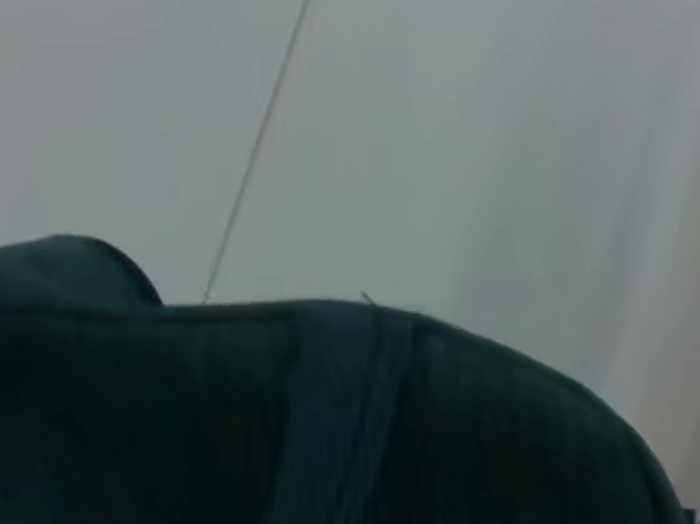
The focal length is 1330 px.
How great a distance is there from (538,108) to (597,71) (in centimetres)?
9.3

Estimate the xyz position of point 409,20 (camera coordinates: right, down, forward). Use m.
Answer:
(0.035, -0.144, 0.796)

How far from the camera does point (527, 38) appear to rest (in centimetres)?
93.1

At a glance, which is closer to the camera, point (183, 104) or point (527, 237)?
point (183, 104)

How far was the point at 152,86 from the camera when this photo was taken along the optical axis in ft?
2.042

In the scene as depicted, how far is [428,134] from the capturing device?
85.3 centimetres

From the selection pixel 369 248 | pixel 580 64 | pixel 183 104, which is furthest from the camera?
pixel 580 64

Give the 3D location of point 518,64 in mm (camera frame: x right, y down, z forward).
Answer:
(117, -137, 930)

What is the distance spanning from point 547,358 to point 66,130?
61.7cm

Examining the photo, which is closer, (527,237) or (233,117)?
(233,117)

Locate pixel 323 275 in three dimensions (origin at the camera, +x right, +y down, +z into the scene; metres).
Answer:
(-0.016, 0.008, 0.791)

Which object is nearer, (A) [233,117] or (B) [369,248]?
(A) [233,117]

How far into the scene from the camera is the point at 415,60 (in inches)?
32.11

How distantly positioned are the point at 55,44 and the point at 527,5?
0.438 meters

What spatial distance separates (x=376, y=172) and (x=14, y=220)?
29.2 centimetres

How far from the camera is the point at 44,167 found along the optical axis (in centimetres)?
57.7

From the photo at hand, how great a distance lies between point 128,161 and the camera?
62.1cm

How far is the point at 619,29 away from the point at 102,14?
0.576 m

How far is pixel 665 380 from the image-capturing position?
54.62 inches

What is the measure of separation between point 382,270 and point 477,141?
12.5 cm

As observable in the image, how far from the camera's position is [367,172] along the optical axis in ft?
2.636

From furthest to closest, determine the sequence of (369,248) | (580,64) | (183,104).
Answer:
1. (580,64)
2. (369,248)
3. (183,104)

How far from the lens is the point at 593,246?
3.717 ft
